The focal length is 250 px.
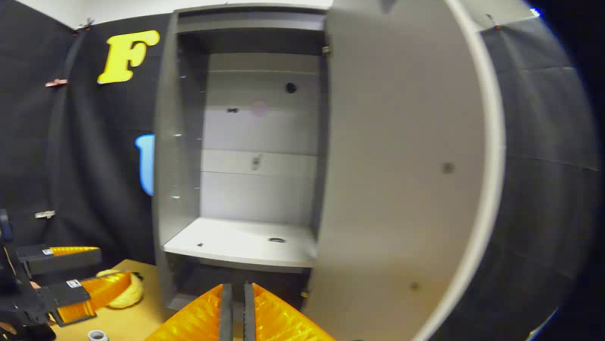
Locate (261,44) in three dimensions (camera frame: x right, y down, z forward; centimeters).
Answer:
(-9.6, -42.4, 63.0)

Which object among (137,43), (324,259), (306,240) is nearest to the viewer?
(324,259)

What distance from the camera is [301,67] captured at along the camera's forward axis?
0.759 metres

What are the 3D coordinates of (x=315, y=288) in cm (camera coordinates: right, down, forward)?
(3.9, 25.8, 43.0)

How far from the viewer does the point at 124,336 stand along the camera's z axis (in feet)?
1.303

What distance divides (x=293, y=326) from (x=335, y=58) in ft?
1.650

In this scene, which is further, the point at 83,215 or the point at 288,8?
the point at 83,215

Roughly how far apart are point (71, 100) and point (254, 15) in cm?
100.5

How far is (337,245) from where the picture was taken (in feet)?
1.245

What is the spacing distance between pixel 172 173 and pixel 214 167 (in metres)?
0.206

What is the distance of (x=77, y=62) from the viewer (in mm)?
733

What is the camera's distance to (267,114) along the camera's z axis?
2.388ft

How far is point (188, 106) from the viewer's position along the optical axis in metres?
0.563

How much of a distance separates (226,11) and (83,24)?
1.223m

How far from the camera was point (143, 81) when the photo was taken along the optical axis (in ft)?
2.755

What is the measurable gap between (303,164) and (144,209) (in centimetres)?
67.3

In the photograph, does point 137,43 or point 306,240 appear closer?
point 306,240

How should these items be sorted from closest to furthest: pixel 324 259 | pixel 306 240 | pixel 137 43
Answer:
pixel 324 259, pixel 306 240, pixel 137 43

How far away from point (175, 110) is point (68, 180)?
0.830 metres

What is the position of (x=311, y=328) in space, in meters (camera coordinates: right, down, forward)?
(0.009, 0.079, 0.089)

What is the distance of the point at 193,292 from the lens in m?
0.538

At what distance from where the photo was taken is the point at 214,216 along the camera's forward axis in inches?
26.98

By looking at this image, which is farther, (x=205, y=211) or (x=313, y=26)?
(x=205, y=211)
